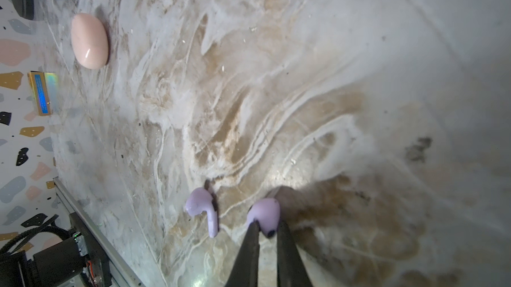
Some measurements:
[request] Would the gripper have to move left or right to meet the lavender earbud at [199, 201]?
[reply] left
